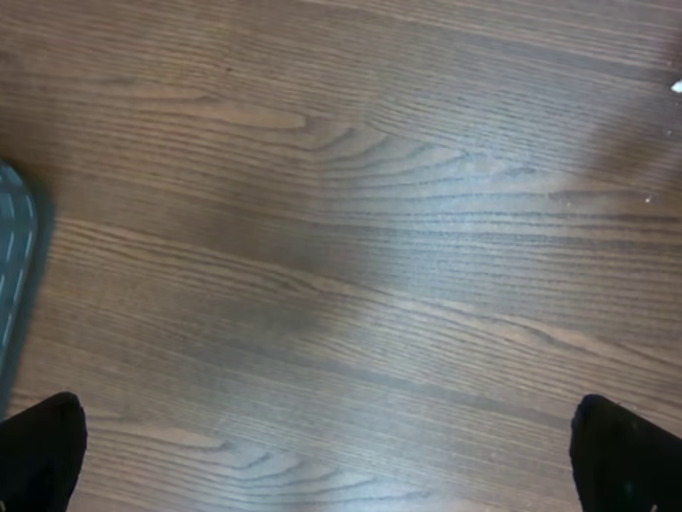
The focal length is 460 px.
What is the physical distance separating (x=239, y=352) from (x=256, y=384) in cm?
3.2

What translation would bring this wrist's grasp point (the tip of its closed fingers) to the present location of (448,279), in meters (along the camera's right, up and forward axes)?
(0.092, 0.015, 0.287)

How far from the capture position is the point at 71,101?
37.8 centimetres

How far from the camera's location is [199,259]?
0.39 metres

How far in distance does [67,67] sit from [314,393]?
13.57 inches

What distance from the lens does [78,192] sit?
38.5 centimetres

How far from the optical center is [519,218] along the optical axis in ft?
1.23

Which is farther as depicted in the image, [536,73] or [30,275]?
[30,275]

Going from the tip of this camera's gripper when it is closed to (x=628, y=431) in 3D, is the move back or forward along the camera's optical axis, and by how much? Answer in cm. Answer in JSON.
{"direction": "back", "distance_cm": 1.8}

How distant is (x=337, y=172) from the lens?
377 mm

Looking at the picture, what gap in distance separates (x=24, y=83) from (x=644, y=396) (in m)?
0.58

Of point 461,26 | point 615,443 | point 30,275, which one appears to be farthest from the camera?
point 30,275

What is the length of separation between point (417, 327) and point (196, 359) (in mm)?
191

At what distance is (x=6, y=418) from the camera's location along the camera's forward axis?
0.41 m

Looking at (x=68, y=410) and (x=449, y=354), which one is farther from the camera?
(x=449, y=354)

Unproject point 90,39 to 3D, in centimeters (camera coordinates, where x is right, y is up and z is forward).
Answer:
(-20.8, 18.0, 37.2)

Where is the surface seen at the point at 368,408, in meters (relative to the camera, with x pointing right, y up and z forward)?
(0.023, -0.130, 0.394)

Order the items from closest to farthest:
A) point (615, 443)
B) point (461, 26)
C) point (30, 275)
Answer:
point (615, 443)
point (461, 26)
point (30, 275)

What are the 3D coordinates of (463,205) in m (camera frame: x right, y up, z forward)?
(0.098, 0.041, 0.377)

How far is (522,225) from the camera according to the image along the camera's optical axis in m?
0.38

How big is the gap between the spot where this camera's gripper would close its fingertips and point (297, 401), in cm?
31.6

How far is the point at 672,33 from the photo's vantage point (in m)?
0.36

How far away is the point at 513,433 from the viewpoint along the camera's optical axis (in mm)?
393

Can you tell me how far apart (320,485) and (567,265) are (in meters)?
0.28

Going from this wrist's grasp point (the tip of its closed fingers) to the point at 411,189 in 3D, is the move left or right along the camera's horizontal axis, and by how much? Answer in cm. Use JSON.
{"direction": "right", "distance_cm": 6.1}

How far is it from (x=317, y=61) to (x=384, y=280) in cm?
18.5
